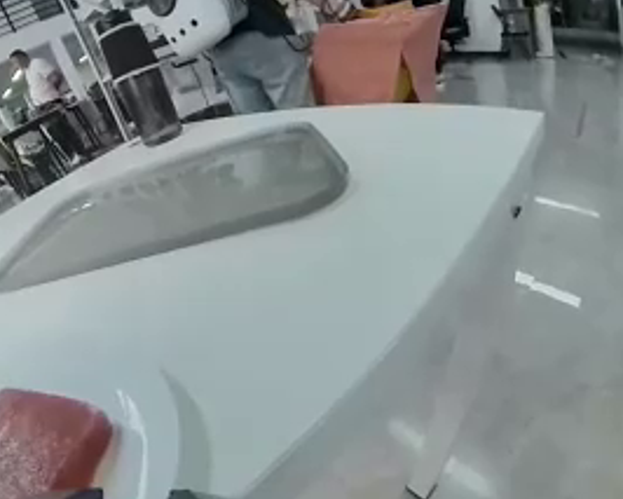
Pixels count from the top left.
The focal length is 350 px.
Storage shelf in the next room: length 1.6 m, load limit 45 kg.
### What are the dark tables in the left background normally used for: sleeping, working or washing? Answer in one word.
Working

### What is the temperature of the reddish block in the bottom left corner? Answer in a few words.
Can't tell from the photo.

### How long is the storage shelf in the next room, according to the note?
The storage shelf is 1.6 m long.

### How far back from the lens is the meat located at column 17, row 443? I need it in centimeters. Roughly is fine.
~8cm.

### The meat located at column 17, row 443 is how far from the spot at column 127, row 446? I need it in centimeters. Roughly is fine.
~4cm.

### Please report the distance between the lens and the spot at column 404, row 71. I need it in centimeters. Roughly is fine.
~157cm.

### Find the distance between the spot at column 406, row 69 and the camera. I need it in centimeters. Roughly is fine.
~156cm.

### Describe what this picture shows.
A tilted view of a white table with a grey tray-like shape and a reddish block on a white dish, in a room with a shiny grey floor, people and an orange cloth in the background.

